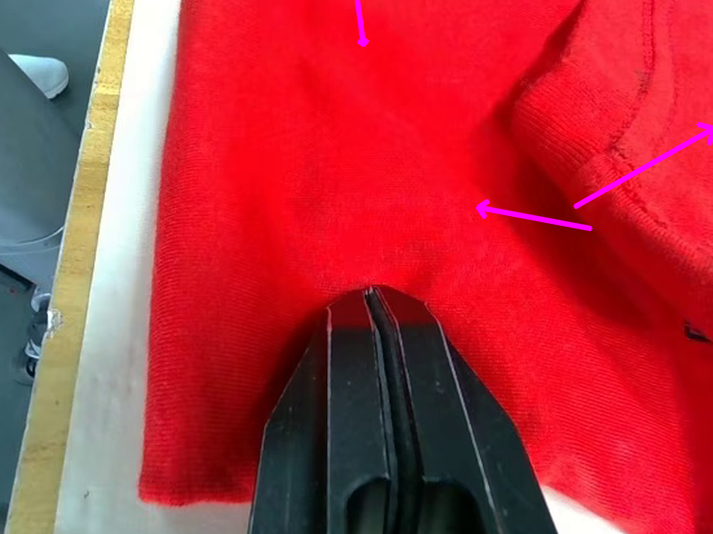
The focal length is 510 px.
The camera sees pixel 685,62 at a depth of 125 mm.
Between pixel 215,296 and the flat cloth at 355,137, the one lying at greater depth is the flat cloth at 355,137.
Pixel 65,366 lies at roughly 87 mm from the camera.
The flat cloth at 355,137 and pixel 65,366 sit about 71 mm from each other.
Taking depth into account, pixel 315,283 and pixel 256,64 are 48 mm apart.
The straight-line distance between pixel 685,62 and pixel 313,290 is 109 mm.
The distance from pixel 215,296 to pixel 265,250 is 14 mm.
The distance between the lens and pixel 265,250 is 95 mm.
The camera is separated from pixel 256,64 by 104 mm.
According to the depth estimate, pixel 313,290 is 97 mm from the camera.
